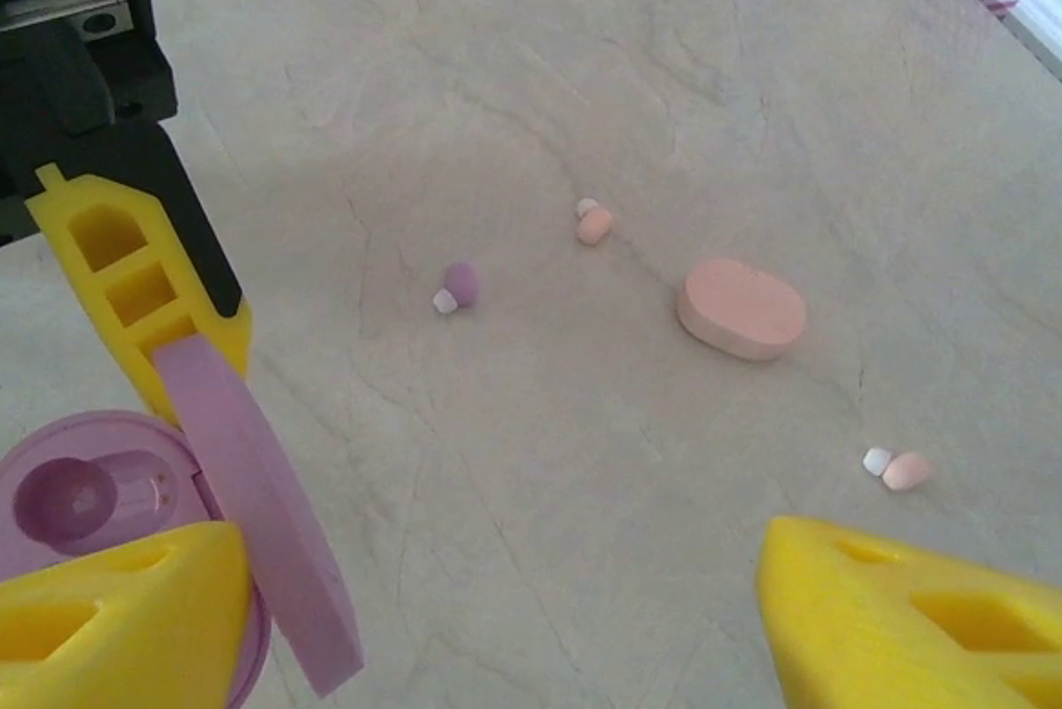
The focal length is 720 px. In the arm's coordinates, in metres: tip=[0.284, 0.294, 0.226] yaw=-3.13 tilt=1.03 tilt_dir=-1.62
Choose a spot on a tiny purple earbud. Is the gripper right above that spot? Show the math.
Tiny purple earbud: pixel (459, 288)
Spot straight below the gripper: (446, 680)
Offset right in the image ≈ 0.000 m
Offset up in the image ≈ 0.173 m
Image right, in the arm's axes = (cos(yaw), sin(yaw)) = (cos(-3.13), sin(-3.13)) = (-1.000, -0.012)
Image up, in the arm's axes = (-sin(yaw), cos(yaw)) = (0.012, -1.000)
Move = offset right × image right + offset up × image up = 0.000 × (-1.000, -0.012) + 0.173 × (0.012, -1.000) = (0.002, -0.173) m
Target = tip + move = (0.284, 0.294) + (0.002, -0.173) = (0.286, 0.121) m
Distance to move = √(0.002² + (-0.173)²) = 0.173 m
Lined up (within 0.02 m)? 0.173 ≥ 0.02, so no
